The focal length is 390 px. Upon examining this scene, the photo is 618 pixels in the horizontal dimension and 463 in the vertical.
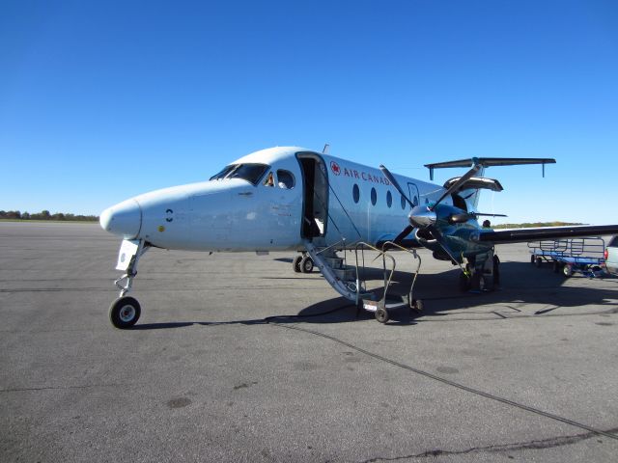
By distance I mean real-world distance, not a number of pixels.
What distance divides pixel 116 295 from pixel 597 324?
11.3 metres

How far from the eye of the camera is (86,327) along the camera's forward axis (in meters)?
7.22

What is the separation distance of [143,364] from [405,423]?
3.54 meters

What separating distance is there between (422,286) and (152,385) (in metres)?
10.6

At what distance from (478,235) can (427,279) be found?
4762mm

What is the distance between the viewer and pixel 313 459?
3168 millimetres

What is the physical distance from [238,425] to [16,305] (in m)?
8.06

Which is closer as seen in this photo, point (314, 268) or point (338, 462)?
point (338, 462)

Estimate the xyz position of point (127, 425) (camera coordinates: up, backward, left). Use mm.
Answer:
(-1805, -3648, 1680)

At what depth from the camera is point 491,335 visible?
281 inches

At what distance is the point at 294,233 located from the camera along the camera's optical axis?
973cm

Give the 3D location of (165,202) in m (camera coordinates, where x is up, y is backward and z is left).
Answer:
(0.55, -7.39, 2.70)

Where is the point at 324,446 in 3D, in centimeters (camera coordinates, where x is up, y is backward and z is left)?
(-184, -336, -14)

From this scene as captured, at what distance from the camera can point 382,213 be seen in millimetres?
12977

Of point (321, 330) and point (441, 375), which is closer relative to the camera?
point (441, 375)

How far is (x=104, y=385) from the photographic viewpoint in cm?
459

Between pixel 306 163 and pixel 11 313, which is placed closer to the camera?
pixel 11 313

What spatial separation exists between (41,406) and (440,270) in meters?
17.5

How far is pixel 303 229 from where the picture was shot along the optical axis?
10.1m

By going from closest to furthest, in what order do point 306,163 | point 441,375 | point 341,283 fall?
1. point 441,375
2. point 341,283
3. point 306,163

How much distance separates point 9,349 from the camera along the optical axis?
5.87m

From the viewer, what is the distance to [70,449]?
3.25 metres

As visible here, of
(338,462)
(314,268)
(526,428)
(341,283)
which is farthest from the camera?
(314,268)
